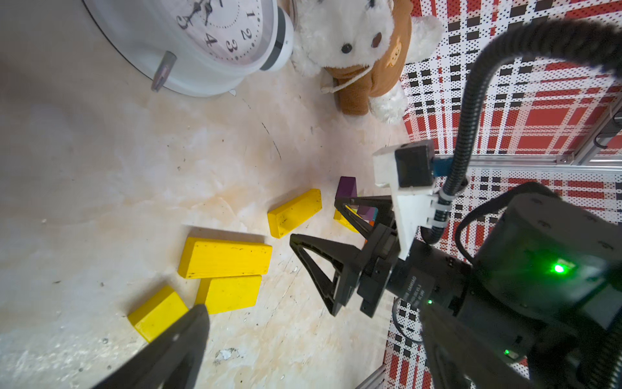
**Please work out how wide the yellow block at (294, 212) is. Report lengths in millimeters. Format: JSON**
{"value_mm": 33}

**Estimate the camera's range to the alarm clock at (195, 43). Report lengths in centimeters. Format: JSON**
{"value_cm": 12.8}

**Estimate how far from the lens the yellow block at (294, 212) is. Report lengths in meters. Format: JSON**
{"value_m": 0.272}

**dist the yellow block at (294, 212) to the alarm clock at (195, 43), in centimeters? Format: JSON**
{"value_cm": 18.4}

